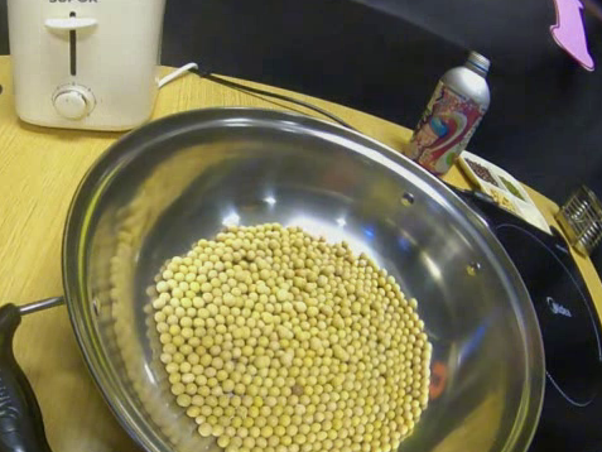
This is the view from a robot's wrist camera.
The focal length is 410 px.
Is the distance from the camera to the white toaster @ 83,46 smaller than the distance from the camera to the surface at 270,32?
Yes
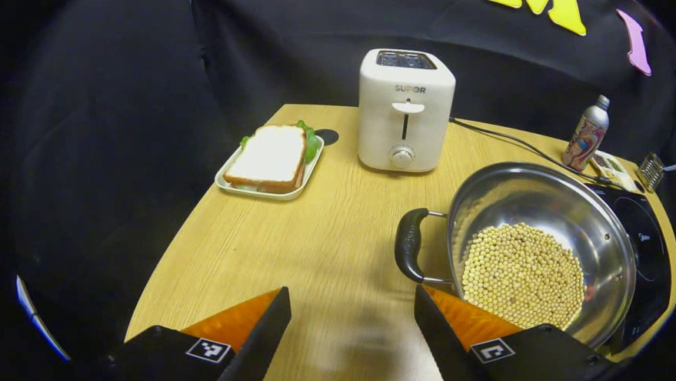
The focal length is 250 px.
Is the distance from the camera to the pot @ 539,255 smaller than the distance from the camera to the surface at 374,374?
No
